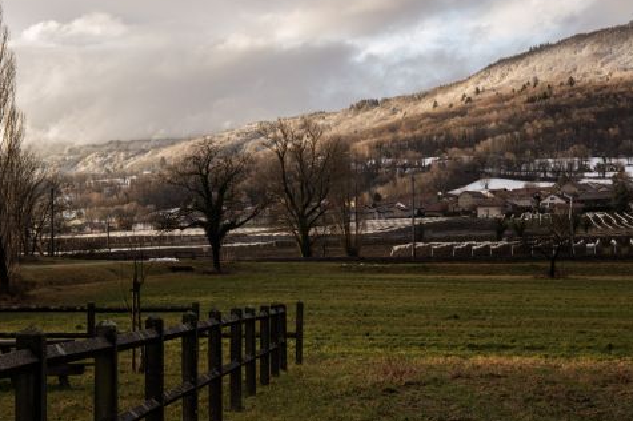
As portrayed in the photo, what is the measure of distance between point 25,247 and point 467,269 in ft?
124

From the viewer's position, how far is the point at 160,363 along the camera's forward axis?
24.9ft

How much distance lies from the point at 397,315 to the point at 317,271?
1218 inches

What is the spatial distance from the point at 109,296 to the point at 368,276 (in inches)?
816

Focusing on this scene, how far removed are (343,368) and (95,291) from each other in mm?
30229

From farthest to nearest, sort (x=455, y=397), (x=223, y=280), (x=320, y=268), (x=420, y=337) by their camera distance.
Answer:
(x=320, y=268) > (x=223, y=280) > (x=420, y=337) > (x=455, y=397)

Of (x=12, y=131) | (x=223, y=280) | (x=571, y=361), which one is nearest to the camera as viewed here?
(x=571, y=361)

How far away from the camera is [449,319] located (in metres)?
28.7

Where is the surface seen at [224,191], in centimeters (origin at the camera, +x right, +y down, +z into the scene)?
(-719, -151, 6591)

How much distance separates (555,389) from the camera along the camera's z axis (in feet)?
42.7

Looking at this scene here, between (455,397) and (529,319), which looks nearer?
(455,397)

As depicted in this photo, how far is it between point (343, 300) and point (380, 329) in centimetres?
1192

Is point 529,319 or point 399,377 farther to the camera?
point 529,319

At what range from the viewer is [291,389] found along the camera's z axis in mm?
13478

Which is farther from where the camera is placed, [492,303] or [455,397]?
[492,303]

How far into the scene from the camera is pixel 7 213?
4087 centimetres

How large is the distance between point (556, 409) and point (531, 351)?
9.66 meters

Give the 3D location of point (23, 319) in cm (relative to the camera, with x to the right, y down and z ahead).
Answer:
(-1038, 384, 2984)

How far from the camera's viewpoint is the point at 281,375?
15.5 meters

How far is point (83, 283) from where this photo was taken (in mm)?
49600

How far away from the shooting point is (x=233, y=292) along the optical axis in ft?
139

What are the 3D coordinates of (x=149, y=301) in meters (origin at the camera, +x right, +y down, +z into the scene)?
(-7.21, 3.95, 36.52)

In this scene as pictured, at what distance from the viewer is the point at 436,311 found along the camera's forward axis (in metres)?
31.8
